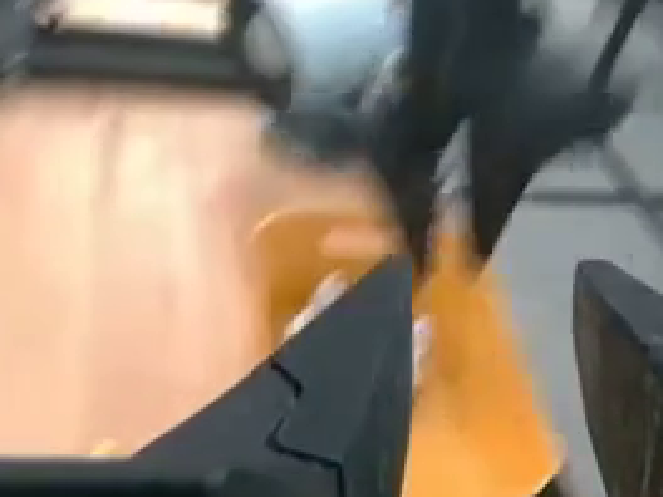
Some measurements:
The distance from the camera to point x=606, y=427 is 9 cm.
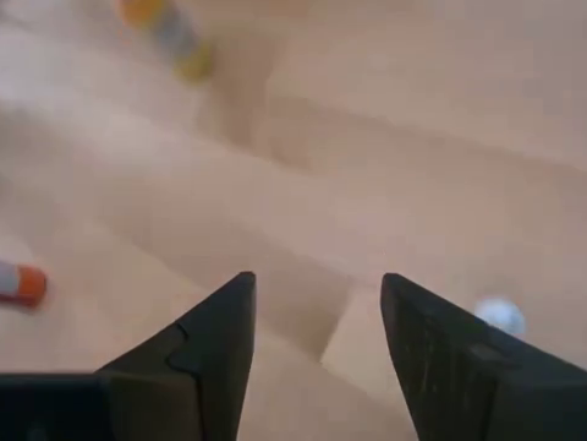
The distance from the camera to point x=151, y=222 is 29 cm.
